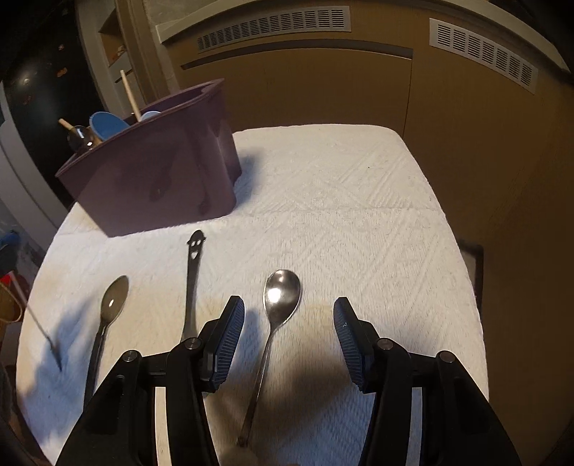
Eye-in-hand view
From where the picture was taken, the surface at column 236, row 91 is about 66 cm away.
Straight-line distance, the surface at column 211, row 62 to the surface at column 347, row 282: 89 cm.
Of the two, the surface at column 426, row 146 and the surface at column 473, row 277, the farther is the surface at column 473, row 277.
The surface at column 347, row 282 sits 14 cm from the camera.
